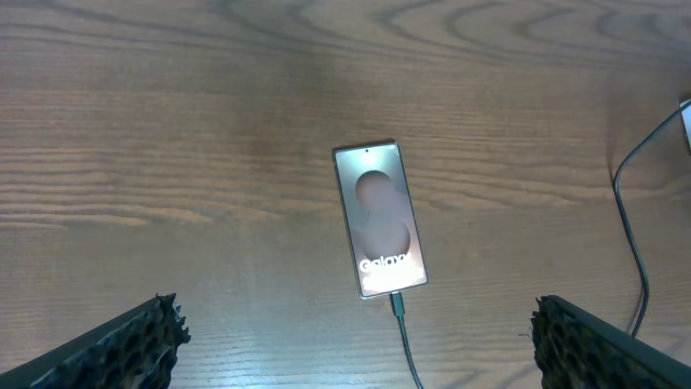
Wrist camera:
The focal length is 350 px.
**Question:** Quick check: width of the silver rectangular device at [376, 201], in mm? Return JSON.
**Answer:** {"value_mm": 75}

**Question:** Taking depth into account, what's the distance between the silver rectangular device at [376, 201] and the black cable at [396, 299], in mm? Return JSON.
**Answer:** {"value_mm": 108}

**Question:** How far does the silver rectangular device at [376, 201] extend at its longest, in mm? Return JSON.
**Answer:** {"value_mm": 164}

